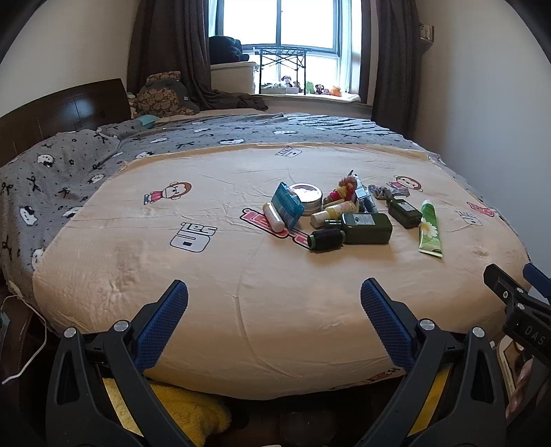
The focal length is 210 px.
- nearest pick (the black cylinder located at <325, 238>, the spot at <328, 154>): The black cylinder located at <325, 238>
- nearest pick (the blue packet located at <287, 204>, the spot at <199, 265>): The spot at <199, 265>
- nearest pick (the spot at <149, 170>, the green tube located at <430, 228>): The green tube located at <430, 228>
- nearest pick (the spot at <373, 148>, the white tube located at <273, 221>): The white tube located at <273, 221>
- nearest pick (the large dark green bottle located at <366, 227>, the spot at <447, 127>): The large dark green bottle located at <366, 227>
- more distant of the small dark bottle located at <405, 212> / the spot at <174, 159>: The spot at <174, 159>
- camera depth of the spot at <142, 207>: 389 mm
